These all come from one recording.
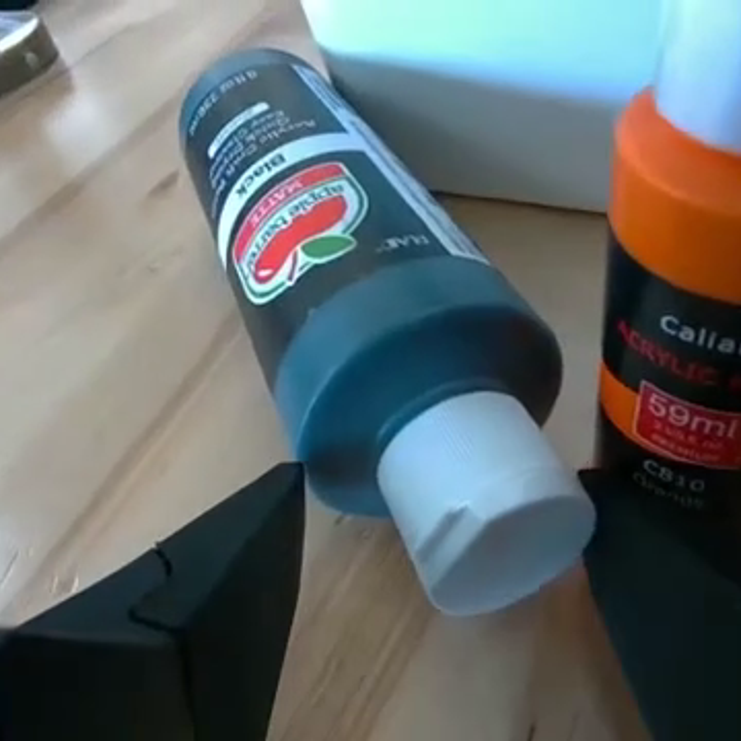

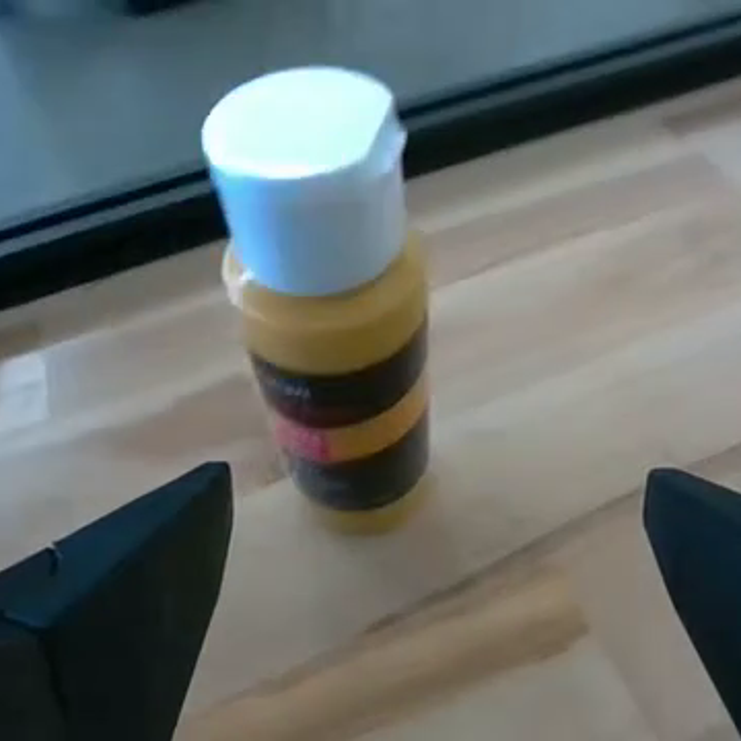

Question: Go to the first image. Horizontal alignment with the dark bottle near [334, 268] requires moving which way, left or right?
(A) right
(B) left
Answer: B

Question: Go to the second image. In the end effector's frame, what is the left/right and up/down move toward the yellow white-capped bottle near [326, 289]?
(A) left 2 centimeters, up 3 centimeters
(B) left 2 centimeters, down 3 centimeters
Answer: A

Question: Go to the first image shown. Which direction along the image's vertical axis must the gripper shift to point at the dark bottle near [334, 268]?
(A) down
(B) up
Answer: B

